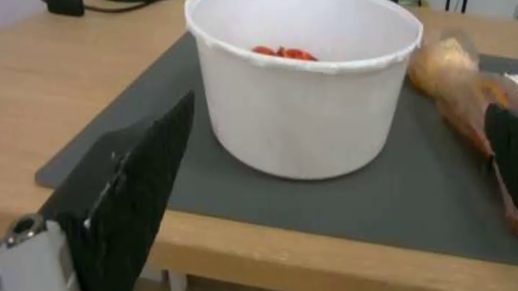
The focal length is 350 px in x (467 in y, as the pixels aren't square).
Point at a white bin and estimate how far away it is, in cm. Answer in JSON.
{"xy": [295, 118], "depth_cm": 26.6}
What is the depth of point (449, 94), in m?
0.408
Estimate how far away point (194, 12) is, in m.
0.324
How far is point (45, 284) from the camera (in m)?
0.061
